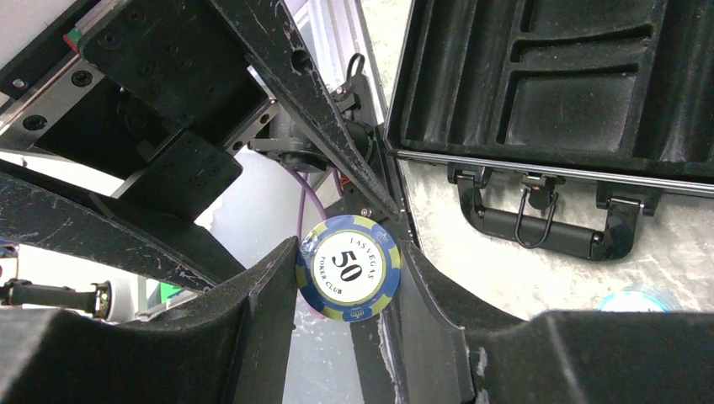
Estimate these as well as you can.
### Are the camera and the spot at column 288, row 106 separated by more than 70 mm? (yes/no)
yes

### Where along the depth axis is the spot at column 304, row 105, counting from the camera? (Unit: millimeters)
139 mm

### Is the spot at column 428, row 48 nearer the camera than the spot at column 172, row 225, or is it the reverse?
the spot at column 172, row 225

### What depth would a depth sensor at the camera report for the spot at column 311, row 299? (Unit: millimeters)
135 mm

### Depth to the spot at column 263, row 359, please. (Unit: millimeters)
93 mm

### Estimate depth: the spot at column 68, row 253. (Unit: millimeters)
124 mm

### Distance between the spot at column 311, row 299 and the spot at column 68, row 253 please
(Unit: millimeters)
85 mm

